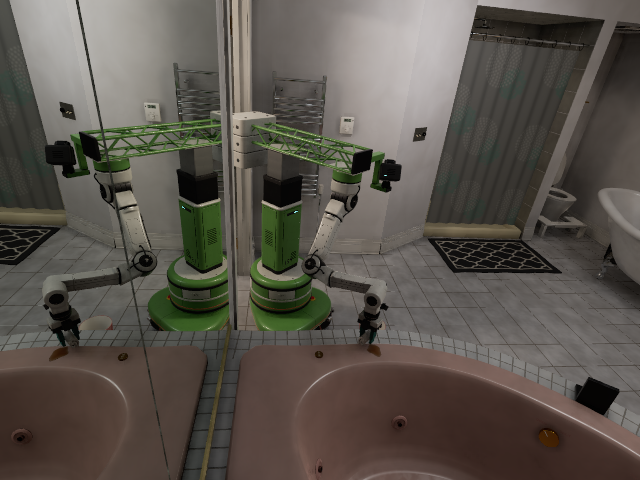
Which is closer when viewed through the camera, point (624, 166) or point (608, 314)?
point (608, 314)

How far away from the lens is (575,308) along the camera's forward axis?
3.002 m

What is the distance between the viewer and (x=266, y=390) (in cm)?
136.7

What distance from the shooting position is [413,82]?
284.4cm

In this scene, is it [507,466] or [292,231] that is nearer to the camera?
[507,466]

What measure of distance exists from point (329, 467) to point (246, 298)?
4.902 ft

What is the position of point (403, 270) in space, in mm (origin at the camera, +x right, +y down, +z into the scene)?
(762, 278, 3305)

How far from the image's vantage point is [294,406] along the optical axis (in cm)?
131.8

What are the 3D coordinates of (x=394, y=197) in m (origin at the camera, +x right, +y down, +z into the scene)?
(0.683, -0.390, 3.323)

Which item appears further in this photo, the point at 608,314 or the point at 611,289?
the point at 611,289

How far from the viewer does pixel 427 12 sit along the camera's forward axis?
2.631 m

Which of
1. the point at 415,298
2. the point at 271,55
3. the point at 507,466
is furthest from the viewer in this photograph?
the point at 415,298

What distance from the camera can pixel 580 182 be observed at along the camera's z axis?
450.2cm

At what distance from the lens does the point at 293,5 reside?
250.5cm

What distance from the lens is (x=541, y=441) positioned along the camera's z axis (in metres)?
1.409

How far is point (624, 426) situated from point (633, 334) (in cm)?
184.5

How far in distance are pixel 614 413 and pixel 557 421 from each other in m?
0.257

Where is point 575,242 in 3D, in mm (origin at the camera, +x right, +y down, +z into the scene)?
(2934, 29, 4160)

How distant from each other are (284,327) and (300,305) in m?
0.173

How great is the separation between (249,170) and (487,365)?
1925 mm

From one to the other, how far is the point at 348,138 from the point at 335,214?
1.464m

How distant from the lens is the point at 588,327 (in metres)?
2.792

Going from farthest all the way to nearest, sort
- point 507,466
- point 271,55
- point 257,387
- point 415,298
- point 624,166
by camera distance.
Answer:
point 624,166 → point 415,298 → point 271,55 → point 507,466 → point 257,387
